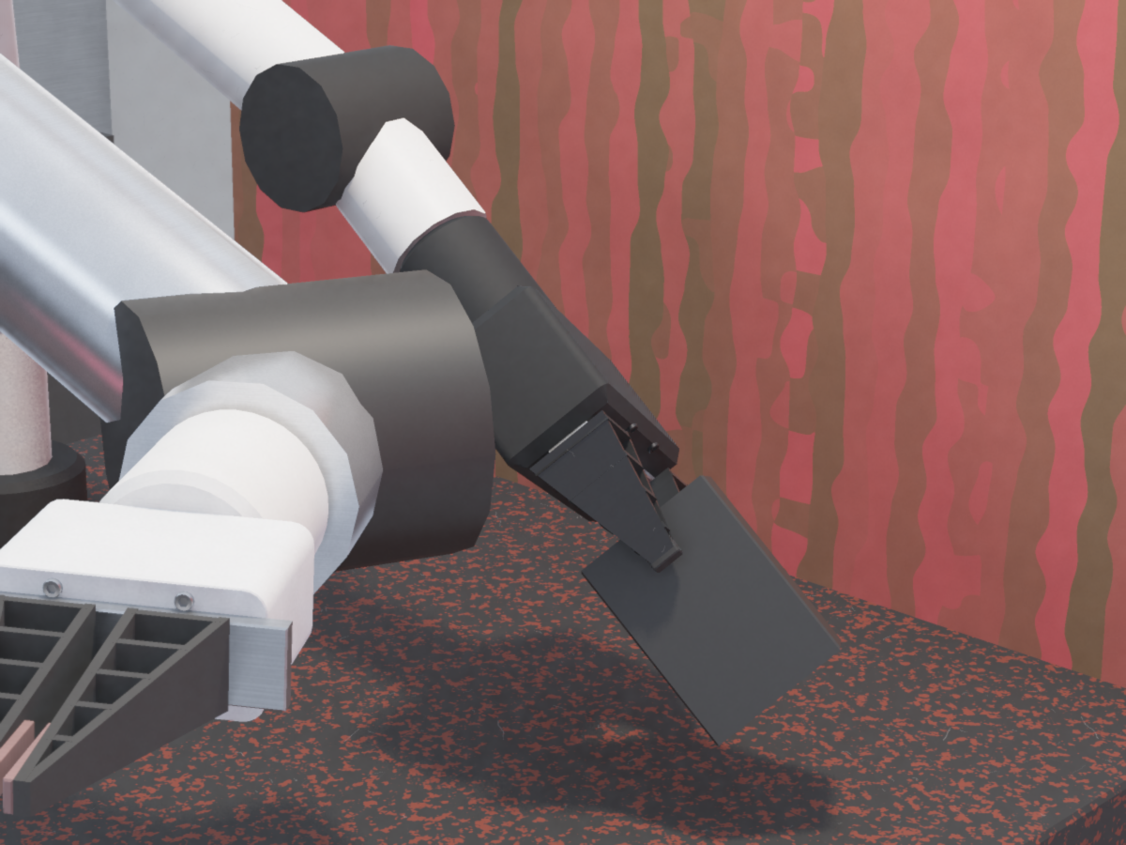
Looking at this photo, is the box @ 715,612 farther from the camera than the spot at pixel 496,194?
no
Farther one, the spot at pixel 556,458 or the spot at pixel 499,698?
the spot at pixel 499,698
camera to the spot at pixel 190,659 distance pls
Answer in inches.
22.3 in
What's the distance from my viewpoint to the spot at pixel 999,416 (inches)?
40.4 in
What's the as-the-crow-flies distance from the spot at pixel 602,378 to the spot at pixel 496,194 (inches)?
14.7 in
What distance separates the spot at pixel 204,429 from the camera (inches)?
26.6 in
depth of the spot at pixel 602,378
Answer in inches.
33.7 in
